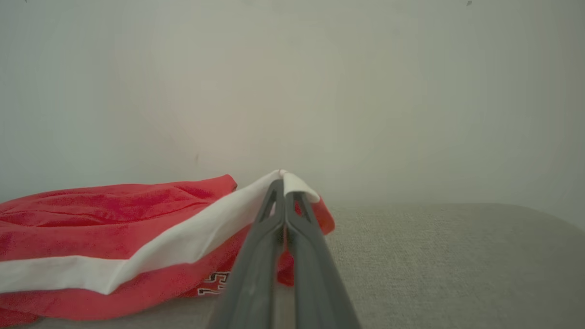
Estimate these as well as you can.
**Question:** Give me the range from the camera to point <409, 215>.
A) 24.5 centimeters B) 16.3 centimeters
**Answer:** A) 24.5 centimeters

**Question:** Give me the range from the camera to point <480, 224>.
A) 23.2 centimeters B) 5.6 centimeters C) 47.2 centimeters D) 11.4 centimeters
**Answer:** A) 23.2 centimeters

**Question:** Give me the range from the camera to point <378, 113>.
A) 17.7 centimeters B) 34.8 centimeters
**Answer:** B) 34.8 centimeters

